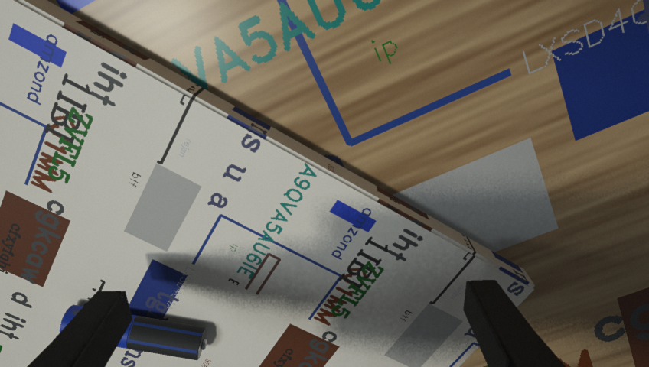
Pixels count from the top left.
Please tell me the depth of the book at pixel (206,220) as seen from the camera. 0.136 metres
does the camera sit more than 0.06 metres from point (471,128) Yes
The book at pixel (206,220) is how far from point (178,3)? 0.062 metres
How far from point (471,128) is the battery at pixel (156,336)? 0.118 metres
Give an estimate of the distance between point (402,263) and point (540,232). 0.048 metres
Let me check the distance from point (477,164) to point (289,328). 0.082 metres
depth from camera for the battery at pixel (156,336) 0.143 metres
